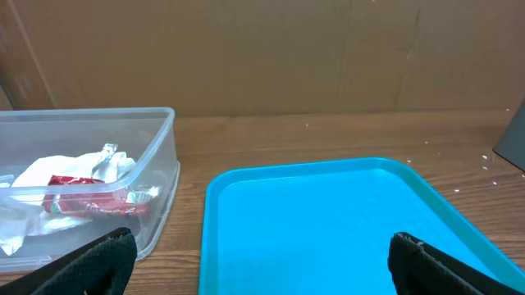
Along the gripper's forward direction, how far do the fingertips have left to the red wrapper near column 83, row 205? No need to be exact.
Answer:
12 cm
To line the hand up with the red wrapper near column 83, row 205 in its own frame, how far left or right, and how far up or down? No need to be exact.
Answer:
left 16 cm; down 8 cm
